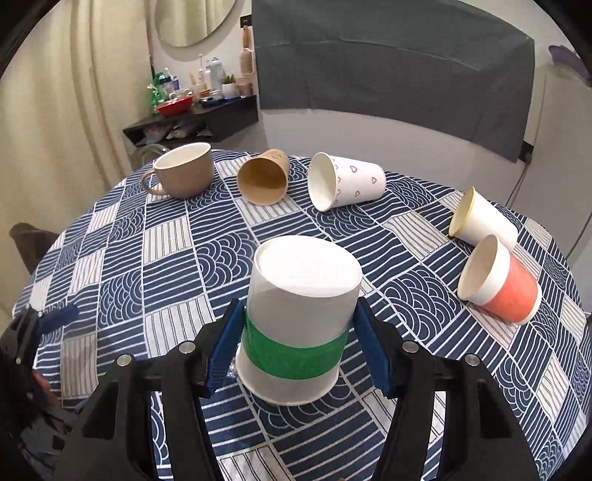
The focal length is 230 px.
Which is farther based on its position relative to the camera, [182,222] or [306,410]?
[182,222]

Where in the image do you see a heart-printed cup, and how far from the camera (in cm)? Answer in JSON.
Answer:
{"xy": [346, 181], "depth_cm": 25.3}

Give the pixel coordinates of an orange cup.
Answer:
(500,283)

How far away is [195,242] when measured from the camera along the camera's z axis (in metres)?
0.263

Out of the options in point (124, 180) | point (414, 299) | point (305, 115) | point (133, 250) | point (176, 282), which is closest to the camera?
point (414, 299)

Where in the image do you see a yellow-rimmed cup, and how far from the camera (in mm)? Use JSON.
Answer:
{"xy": [483, 220], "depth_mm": 202}

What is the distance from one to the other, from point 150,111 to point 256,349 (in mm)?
1391

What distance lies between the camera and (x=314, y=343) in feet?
0.329

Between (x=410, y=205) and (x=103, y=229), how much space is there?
0.516 m

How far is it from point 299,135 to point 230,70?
466 millimetres

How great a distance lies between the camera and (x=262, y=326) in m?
0.101

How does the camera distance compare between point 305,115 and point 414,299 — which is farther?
point 305,115

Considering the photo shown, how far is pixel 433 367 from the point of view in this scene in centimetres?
6.1

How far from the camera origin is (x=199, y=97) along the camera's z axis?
82.9cm

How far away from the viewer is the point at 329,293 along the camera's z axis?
0.296ft

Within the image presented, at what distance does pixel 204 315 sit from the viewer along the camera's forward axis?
0.192 metres

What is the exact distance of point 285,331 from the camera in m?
0.097

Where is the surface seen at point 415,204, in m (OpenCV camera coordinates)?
(0.186, -0.066, 0.317)

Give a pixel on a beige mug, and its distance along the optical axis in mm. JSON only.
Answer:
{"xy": [183, 170], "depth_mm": 291}

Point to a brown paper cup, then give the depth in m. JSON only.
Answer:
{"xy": [263, 182], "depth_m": 0.326}

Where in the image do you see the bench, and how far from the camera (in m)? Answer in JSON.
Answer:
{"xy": [178, 237], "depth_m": 0.270}

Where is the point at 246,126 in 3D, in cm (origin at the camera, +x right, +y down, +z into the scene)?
(-21.5, -52.1, 87.8)

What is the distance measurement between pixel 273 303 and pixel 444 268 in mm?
222
